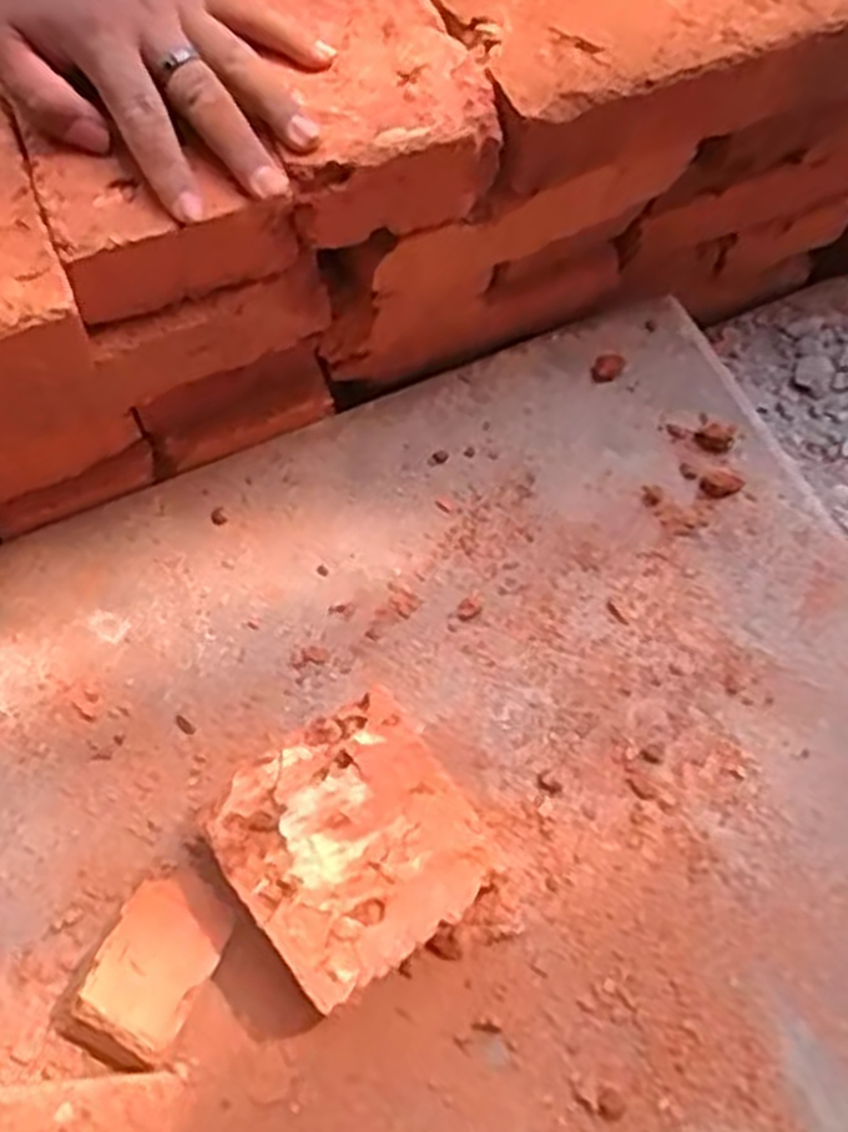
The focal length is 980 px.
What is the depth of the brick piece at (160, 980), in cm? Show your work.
Opposite edges: (202, 878), (103, 1056)
Actual size ≈ 9.2 cm
Apparent size = √((202 - 103)² + (1056 - 878)²) = 204 px
Distance from the camera = focal length × actual size / apparent size = 980 × 9.2 / 204 = 44.2 cm
